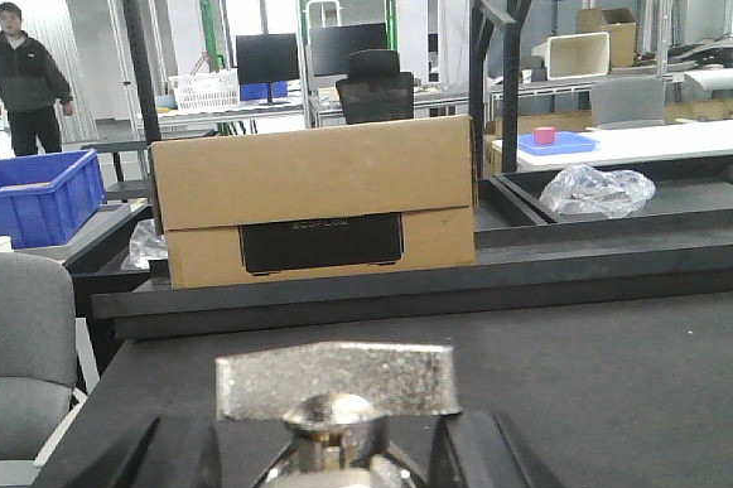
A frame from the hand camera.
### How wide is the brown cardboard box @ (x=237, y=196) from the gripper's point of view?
Just about 21.1cm.

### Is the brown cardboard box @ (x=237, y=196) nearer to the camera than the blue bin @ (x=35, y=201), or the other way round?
The nearer one is the brown cardboard box.

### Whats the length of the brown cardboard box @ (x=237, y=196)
Roughly 44.6cm.

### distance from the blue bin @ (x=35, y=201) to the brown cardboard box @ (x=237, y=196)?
Best guess: 76.1cm.

